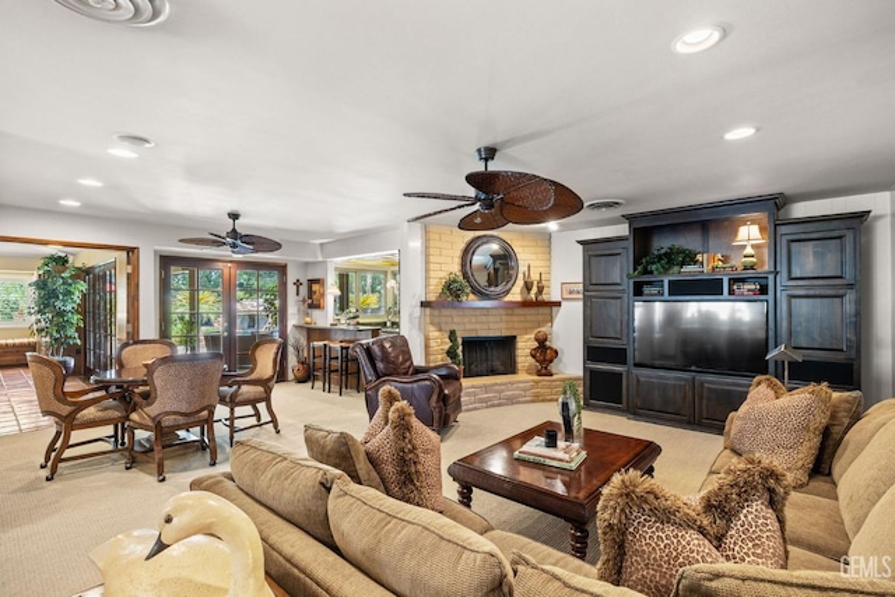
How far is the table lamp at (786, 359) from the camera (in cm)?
334.3
